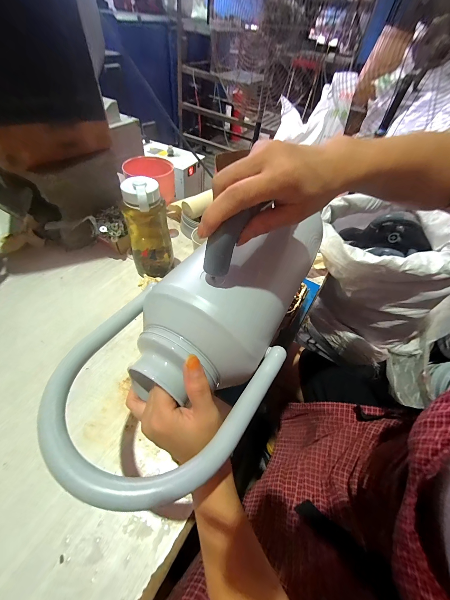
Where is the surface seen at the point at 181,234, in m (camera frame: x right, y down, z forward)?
(-0.128, -0.193, 0.702)

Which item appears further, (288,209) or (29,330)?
(29,330)

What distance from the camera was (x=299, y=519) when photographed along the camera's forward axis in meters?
0.396

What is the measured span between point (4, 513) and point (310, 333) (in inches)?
34.36

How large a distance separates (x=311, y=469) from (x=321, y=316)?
1.421 feet

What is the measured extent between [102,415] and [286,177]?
418mm

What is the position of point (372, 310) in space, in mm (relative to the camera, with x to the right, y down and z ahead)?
(384, 27, 617)

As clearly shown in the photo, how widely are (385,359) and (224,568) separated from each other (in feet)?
2.242

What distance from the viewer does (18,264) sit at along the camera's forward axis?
1.880ft

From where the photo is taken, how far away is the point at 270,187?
182 millimetres

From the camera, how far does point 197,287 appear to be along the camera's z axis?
23.4 centimetres

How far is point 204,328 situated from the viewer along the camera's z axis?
0.731 feet

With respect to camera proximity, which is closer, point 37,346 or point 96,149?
point 37,346

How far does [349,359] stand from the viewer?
0.736m

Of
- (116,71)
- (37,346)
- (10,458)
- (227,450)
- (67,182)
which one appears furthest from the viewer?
(116,71)

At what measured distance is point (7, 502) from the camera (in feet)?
1.002

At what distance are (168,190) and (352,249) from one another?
56.0 cm

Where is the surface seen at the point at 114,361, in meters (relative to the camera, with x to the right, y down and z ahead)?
(-0.204, 0.113, 0.438)

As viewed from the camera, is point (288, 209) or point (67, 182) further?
point (67, 182)

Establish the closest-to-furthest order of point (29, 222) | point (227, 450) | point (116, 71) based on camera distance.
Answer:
point (227, 450), point (29, 222), point (116, 71)

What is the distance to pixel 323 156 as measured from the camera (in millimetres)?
205

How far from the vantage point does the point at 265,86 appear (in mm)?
1379

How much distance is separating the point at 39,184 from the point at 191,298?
50.0cm
